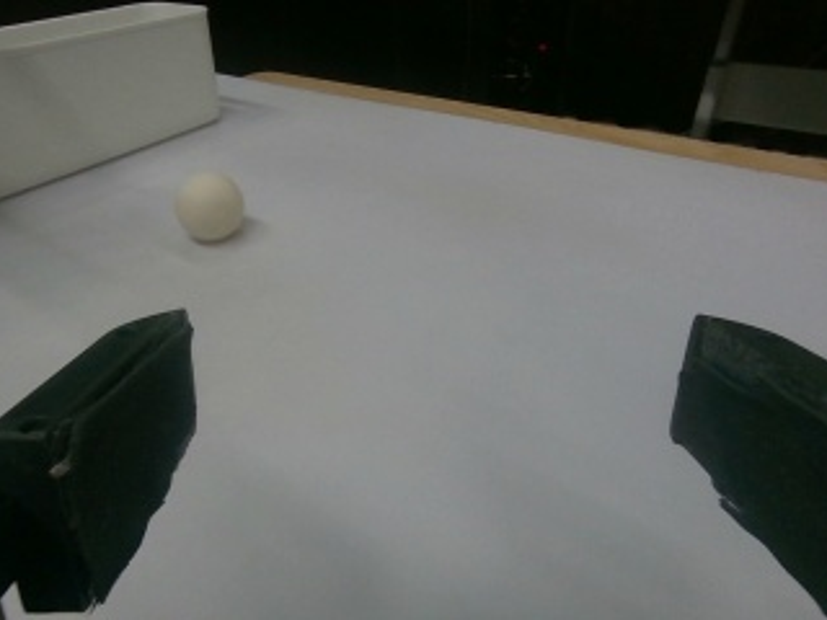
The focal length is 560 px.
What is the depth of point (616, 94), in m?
1.592
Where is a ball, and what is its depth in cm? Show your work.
Location: (213, 205)
Edge pixels: (194, 174), (226, 239)
Apparent span = sqrt((226 - 194)**2 + (239 - 174)**2) = 72 px
True span ~ 4.1 cm
Distance = focal length * true span / apparent span = 560 * 4.1 / 72 = 31.9 cm
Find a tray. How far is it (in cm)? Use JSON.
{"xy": [24, 104], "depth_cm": 38.5}
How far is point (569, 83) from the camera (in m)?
1.643
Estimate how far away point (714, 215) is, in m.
0.329
